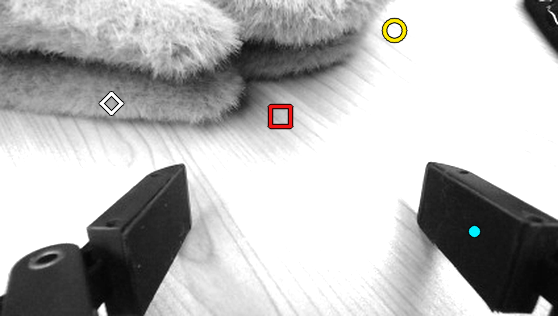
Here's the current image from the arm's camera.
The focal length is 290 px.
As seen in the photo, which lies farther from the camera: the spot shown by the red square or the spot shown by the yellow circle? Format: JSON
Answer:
{"result": "spot shown by the yellow circle"}
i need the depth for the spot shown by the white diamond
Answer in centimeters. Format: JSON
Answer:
{"result_cm": 11.6}
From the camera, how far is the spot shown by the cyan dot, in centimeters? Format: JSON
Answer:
{"result_cm": 6.7}
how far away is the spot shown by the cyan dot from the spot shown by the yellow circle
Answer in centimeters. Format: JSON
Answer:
{"result_cm": 11.9}
